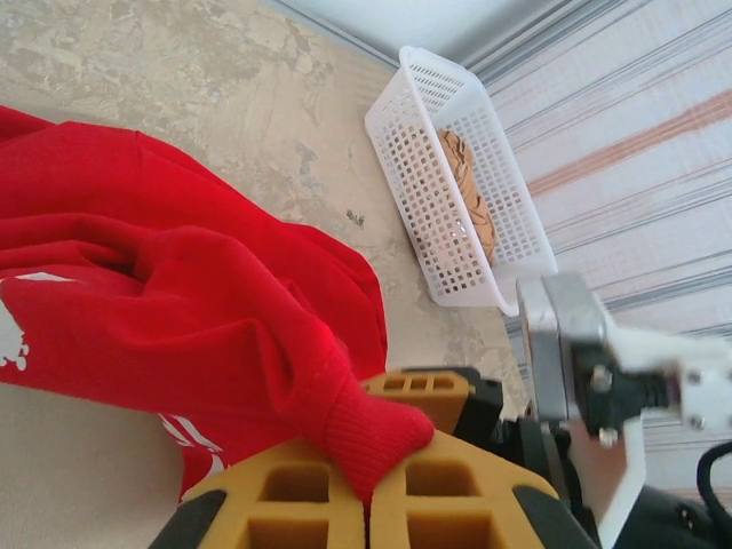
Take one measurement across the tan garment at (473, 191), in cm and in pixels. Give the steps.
Real size ≈ 19.8 cm
Edges: (449, 131), (495, 246)
Size in the image = √((495 - 449)² + (246 - 131)²) = 124 px
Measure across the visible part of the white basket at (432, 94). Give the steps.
Real size ≈ 33.5 cm
Edges: (404, 47), (507, 314)
Size in the image = √((507 - 404)² + (314 - 47)²) = 286 px
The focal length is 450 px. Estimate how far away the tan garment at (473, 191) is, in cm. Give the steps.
Depth = focal length · real size / size in the image = 450 · 19.8 / 124 = 71.9 cm
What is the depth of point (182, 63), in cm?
40.2
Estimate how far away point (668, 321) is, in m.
0.66
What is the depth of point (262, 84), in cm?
47.6
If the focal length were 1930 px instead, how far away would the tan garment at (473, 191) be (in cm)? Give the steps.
Depth = focal length · real size / size in the image = 1930 · 19.8 / 124 = 308.2 cm
